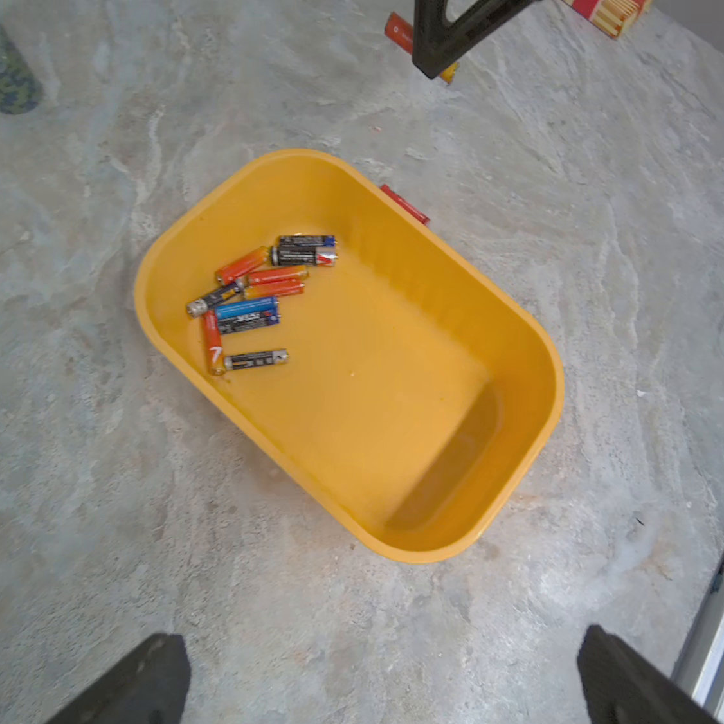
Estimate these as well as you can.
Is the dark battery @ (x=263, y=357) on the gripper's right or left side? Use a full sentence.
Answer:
In this image, the dark battery @ (x=263, y=357) sits on the gripper's left.
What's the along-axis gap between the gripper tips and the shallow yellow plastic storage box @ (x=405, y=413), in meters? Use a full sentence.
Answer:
Along the gripper's pointing direction, the shallow yellow plastic storage box @ (x=405, y=413) lies ahead of the fingertips by 0.205 meters.
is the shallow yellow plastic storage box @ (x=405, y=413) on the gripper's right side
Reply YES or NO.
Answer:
YES
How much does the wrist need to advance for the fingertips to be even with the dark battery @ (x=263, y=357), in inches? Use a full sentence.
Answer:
Only counting the approach direction, the dark battery @ (x=263, y=357) is forward of the fingertip plane by 8.5 inches.
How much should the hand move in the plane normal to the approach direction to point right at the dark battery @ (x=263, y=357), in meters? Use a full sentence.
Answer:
In the end effector's frame, pointing the fingers straight at the dark battery @ (x=263, y=357) calls for a shift of 0.086 meters to the left and 0.023 meters down.
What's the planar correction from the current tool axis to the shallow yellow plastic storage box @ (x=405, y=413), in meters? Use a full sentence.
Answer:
Aligning the claw with the shallow yellow plastic storage box @ (x=405, y=413) in the gripper frame takes 0.011 meters to the right and 0.058 meters down.
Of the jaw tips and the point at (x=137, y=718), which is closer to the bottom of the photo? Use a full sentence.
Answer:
The point at (x=137, y=718) is nearer the bottom of the photo than the jaw tips.
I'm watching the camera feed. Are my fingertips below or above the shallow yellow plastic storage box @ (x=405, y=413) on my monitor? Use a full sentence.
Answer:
The fingertips appear below the shallow yellow plastic storage box @ (x=405, y=413) in the photo.
